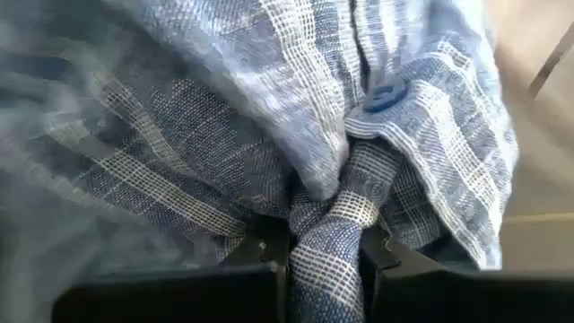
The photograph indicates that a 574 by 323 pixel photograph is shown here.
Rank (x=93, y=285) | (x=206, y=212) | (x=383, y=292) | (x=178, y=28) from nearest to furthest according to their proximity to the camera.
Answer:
(x=93, y=285) → (x=383, y=292) → (x=178, y=28) → (x=206, y=212)

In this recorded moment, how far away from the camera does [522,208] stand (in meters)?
0.220

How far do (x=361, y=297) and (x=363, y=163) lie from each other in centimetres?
4.2

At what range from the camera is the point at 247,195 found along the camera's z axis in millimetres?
97

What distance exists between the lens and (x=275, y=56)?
0.084 m

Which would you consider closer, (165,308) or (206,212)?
(165,308)

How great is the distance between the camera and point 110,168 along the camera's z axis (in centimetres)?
10.3

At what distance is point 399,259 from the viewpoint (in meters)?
0.063

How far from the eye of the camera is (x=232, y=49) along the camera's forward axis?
0.268 ft

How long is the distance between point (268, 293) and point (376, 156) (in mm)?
68

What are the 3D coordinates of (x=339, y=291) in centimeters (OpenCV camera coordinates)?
(1.0, 2.7, 6.1)

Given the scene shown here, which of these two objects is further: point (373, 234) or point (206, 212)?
point (206, 212)

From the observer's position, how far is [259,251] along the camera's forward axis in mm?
66

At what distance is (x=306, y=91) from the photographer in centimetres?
8.7

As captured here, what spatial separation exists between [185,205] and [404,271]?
0.252 feet

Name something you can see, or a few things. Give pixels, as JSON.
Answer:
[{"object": "round blue button", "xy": [385, 93]}]

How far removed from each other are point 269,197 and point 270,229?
0.062 ft

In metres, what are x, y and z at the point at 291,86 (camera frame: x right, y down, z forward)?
(-0.001, -0.022, 0.086)
